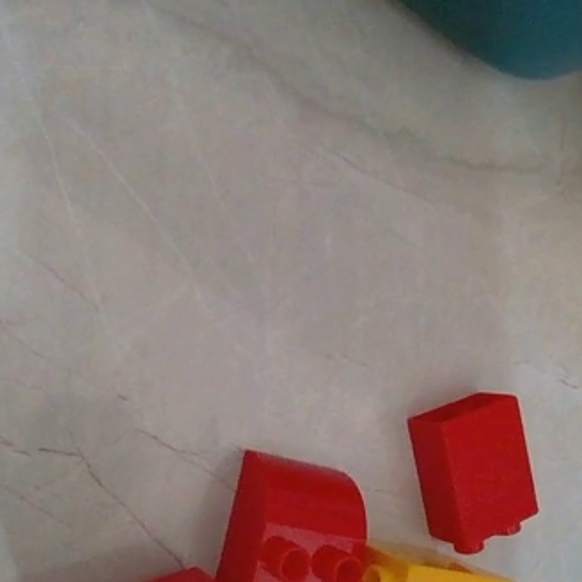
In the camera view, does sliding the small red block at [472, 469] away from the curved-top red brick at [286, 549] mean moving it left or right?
right
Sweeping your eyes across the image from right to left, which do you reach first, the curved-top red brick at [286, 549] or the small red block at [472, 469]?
the small red block
